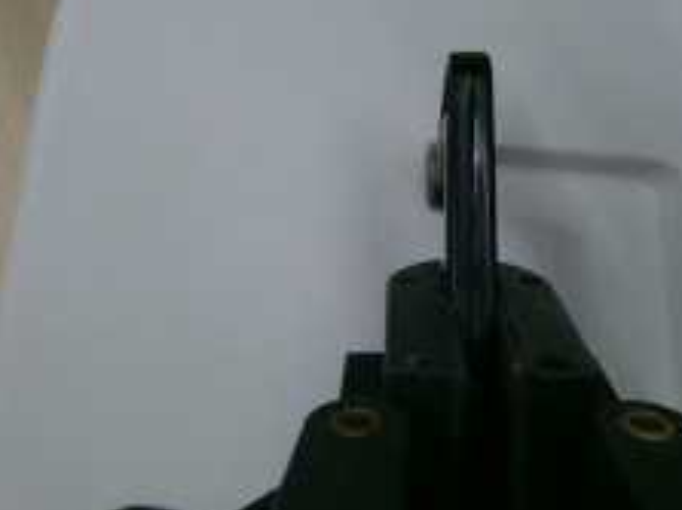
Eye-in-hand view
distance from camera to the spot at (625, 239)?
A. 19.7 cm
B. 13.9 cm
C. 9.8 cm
B

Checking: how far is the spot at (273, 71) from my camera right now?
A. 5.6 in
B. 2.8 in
A

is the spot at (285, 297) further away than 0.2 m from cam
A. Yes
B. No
B

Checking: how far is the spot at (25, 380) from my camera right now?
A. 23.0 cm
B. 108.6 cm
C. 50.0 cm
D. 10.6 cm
D

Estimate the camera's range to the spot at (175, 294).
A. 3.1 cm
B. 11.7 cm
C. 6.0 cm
B

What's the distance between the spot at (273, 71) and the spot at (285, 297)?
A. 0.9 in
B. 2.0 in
B

